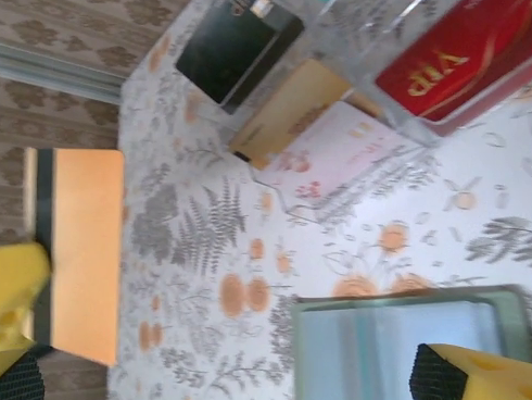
Q1. Suppose the tan card at [289, 107] and the orange card at [77, 254] switched positions. On which side of the orange card at [77, 254] would the tan card at [289, 107] then be, left or right?
A1. left

Q2. If this photo were flipped left-to-right, would the tan card at [289, 107] be to the right or left of the orange card at [77, 254]?
A2. left

